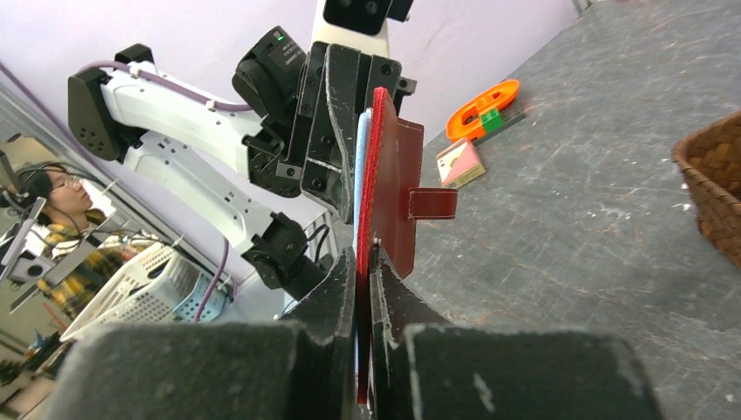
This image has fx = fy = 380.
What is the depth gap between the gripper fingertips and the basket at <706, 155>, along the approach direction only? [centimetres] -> 11.7 cm
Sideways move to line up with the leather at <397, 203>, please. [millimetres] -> 14 mm to the right
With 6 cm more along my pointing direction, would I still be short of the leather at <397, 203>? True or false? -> false
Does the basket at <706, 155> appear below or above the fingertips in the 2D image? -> above
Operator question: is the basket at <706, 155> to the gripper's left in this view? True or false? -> false
